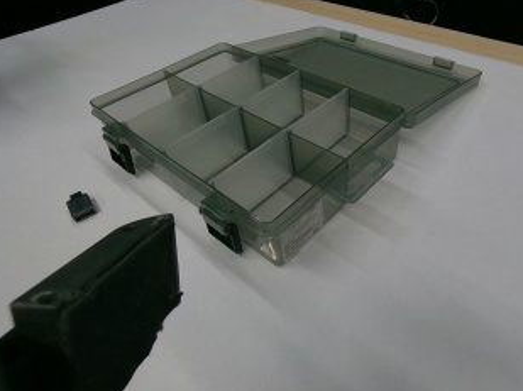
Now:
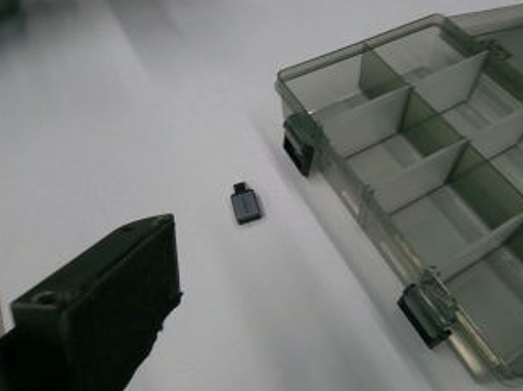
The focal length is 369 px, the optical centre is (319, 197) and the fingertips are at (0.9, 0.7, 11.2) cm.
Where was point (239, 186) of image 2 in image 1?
[75, 195]
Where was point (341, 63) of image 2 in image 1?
[150, 88]
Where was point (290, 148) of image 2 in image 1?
[115, 156]
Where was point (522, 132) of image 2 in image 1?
[300, 104]
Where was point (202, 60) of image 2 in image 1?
[40, 121]
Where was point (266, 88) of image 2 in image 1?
[94, 124]
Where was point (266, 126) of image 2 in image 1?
[100, 151]
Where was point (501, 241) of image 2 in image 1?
[285, 169]
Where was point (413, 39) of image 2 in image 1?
[209, 64]
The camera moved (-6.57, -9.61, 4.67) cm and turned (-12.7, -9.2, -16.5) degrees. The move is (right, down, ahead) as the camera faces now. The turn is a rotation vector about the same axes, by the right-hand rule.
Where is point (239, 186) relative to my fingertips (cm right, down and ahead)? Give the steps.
Same point in image 1: (75, 195)
Lens distortion: small
Corrected for the turn = (75, 195) rotated by (12.7, 9.2, 16.5) degrees = (165, 57)
Parallax in y = 57 - 186 = -129 px
Pixels from centre = 57 - 197 = -140 px
Depth = (focal length × move down - pixels from centre × move ahead) / parallax = (369 × (-9.61) - (-140) × 4.67) / (-129) = (-3546.09 - (-653.8)) / (-129) = -2892.29 / (-129) = 22.4 cm
Right of the camera = (x - centre x) × depth / focal length = (239 - 319) × 22.4 / 369 = -4.9 cm
Down from the camera = (y - centre y) × depth / focal length = (186 - 197) × 22.4 / 369 = -0.7 cm
From the fingertips = (right, down, depth) - fingertips = (-4.9, -0.7, 22.4) - (0.9, 0.7, 11.2) = (-5.8, -1.4, 11.2) cm
Would the fingertips close on that exact spot? no
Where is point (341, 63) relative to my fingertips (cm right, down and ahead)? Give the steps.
Same point in image 1: (150, 88)
Lens distortion: small
Corrected for the turn = (150, 88) rotated by (12.7, 9.2, 16.5) degrees = (254, -38)
Parallax in y = -38 - 63 = -101 px
Pixels from centre = -38 - 197 = -235 px
Depth = (focal length × move down - pixels from centre × move ahead) / parallax = (369 × (-9.61) - (-235) × 4.67) / (-101) = (-3546.09 - (-1097.45)) / (-101) = -2448.64 / (-101) = 24.2 cm
Right of the camera = (x - centre x) × depth / focal length = (341 - 319) × 24.2 / 369 = 1.4 cm
Down from the camera = (y - centre y) × depth / focal length = (63 - 197) × 24.2 / 369 = -8.8 cm
From the fingertips = (right, down, depth) - fingertips = (1.4, -8.8, 24.2) - (0.9, 0.7, 11.2) = (0.5, -9.5, 13.0) cm
Would the fingertips close on that exact spot? no
